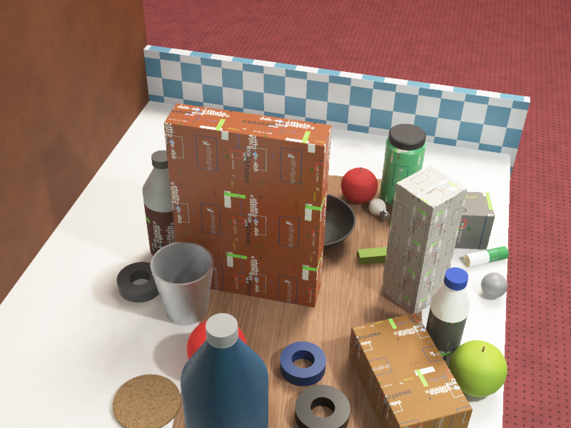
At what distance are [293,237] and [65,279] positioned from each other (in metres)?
0.382

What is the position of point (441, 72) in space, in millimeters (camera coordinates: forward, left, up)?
(3489, -715, 650)

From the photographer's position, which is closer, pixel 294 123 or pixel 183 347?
pixel 294 123

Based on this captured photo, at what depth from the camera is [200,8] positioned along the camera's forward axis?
396.2 centimetres

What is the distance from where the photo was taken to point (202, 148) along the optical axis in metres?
1.008

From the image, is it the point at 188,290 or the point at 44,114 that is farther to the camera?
the point at 44,114

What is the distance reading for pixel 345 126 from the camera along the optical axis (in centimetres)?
152.3

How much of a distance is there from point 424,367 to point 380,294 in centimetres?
20.1

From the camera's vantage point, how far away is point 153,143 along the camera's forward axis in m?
1.481

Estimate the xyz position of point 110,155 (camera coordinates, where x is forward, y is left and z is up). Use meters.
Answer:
(1.446, 0.332, 0.111)

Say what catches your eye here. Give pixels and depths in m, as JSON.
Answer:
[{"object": "block", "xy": [371, 255], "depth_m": 1.221}]

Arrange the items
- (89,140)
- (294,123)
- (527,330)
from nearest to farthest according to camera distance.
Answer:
(294,123) < (89,140) < (527,330)

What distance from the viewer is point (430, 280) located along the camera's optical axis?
3.666 feet

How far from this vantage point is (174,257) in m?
1.124

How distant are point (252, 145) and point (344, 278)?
0.319m

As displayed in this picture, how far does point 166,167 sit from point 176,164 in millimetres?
81

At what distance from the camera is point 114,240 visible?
126.2 cm

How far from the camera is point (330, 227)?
1290mm
